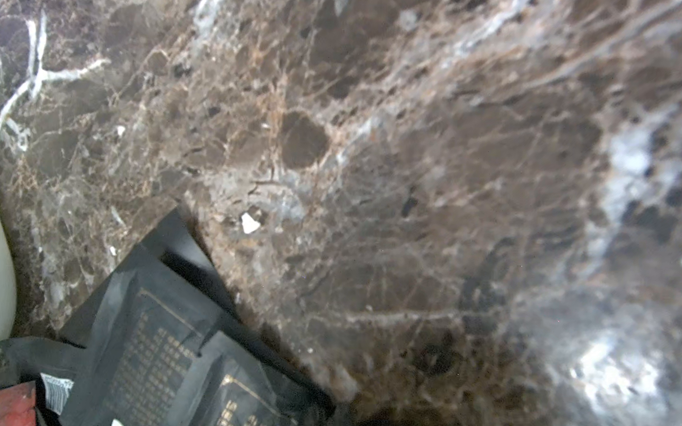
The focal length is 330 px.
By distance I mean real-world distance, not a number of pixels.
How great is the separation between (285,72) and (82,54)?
9.8 centimetres

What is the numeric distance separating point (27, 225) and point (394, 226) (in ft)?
0.56

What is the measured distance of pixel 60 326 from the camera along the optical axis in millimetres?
139

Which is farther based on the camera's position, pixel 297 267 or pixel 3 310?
pixel 3 310

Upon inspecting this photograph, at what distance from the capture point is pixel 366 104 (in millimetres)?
93

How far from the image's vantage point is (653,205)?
0.240ft

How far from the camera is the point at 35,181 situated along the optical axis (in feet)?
0.47

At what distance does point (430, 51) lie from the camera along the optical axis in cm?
8.8

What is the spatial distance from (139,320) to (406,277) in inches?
3.63

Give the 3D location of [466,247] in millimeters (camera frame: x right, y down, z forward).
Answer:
(31, 8, 85)

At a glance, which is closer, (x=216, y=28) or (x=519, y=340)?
(x=519, y=340)

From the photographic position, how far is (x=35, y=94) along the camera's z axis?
0.470 ft

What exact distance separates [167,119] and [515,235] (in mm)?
117

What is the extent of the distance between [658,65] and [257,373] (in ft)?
0.39

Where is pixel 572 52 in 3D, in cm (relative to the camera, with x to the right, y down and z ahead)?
(5.1, -3.3, 7.8)

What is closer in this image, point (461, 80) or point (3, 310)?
point (461, 80)

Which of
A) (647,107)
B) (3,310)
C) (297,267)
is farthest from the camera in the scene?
(3,310)

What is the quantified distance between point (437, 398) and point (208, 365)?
6.9cm

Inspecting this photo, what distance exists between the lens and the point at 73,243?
13.5 centimetres

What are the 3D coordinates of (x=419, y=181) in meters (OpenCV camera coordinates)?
(0.020, -0.007, 0.089)

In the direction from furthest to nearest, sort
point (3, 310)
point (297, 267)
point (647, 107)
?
point (3, 310) > point (297, 267) > point (647, 107)

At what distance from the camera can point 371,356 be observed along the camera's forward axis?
3.64 inches

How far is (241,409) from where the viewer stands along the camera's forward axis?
0.10m
